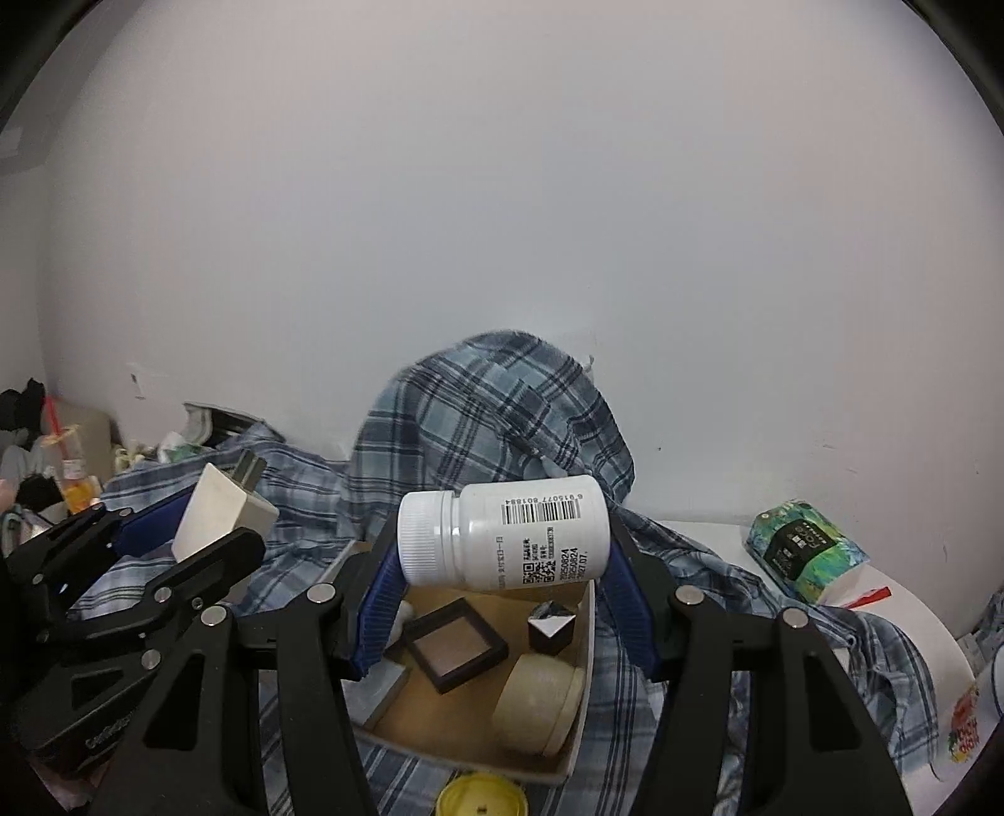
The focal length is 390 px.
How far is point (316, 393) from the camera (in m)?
0.50
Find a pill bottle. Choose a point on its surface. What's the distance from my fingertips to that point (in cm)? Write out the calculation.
Where the fingertips would meet: pixel (502, 527), depth ≈ 12.9 cm
Pill bottle: pixel (545, 531), depth ≈ 9.7 cm
Ahead = object depth - fingertip depth = 9.7 - 12.9 = -3.2 cm
Right of the fingertips ≈ 1.1 cm
Down from the fingertips ≈ -0.8 cm
Total distance = sqrt(ahead^2 + right^2 + down^2) = sqrt((-3.2)^2 + 1.1^2 + (-0.8)^2) = 3.5 cm
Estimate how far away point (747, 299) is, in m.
0.34
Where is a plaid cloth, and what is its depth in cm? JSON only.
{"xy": [500, 406], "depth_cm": 28.9}
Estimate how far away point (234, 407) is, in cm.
54.7
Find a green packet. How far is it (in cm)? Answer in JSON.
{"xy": [807, 553], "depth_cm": 28.2}
